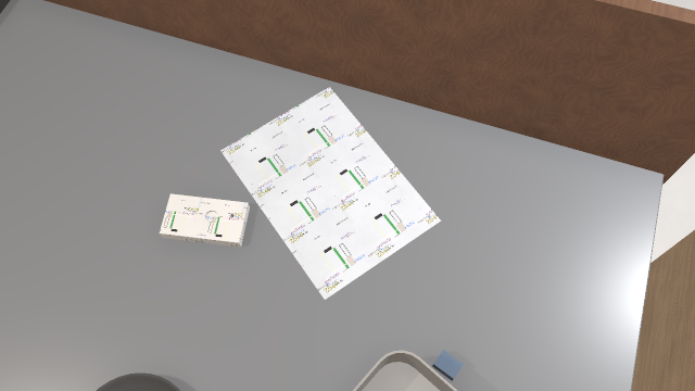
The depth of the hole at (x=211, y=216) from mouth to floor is 0.3 centimetres.
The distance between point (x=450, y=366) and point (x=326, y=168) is 34.9 centimetres.
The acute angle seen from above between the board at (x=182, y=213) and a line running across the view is 8°.
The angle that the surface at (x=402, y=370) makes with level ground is 0°.
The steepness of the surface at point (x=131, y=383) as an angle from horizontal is 36°.
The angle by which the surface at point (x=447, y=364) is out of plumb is 89°.
